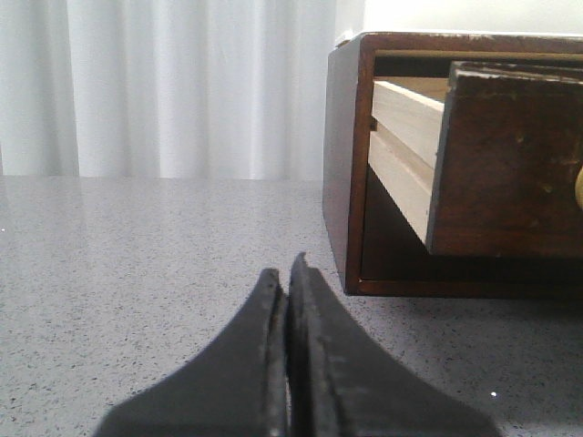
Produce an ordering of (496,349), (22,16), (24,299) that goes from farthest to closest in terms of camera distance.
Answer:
1. (22,16)
2. (24,299)
3. (496,349)

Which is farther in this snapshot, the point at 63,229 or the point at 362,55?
the point at 63,229

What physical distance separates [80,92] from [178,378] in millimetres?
799

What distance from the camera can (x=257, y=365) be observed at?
0.225ft

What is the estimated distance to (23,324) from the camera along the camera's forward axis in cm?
33.2

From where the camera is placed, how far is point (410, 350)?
30.7 cm

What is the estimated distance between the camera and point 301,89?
2.522 ft

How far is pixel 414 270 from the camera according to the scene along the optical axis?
1.227 ft

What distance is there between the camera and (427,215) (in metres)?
0.199

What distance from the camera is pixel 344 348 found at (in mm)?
75

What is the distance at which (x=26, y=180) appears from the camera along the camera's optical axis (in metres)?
0.788

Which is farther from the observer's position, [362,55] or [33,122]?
[33,122]

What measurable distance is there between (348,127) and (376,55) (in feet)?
0.211

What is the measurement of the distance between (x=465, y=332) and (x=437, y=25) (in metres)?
0.225

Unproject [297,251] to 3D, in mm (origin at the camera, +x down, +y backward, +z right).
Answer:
(57, -479, 5)

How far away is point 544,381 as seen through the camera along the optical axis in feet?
0.910

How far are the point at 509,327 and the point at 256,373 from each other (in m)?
0.328

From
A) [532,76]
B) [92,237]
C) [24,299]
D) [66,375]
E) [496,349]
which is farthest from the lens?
[92,237]

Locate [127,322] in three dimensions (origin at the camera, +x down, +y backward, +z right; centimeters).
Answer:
(9.3, -33.7, -12.3)

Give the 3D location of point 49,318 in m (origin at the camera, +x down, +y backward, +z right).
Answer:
(0.091, -0.343, -0.185)

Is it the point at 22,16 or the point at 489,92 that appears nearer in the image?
the point at 489,92

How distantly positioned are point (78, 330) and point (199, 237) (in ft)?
0.670

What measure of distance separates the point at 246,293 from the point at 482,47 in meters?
0.266
